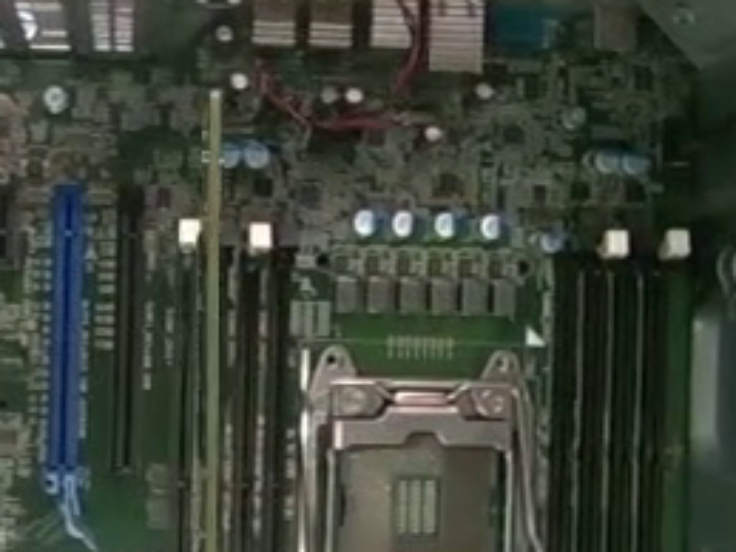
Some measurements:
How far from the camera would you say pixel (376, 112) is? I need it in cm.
From the lens, pixel (376, 112) is about 37.3 centimeters away.
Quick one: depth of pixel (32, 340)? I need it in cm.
The camera depth at pixel (32, 340) is 34.9 centimeters.
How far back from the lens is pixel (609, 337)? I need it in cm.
Relative to the camera, pixel (609, 337) sits at a depth of 38.8 centimeters.
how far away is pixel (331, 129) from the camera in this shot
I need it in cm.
Along the camera's viewing axis, pixel (331, 129) is 36.9 centimeters out.
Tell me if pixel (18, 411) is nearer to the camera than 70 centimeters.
Yes
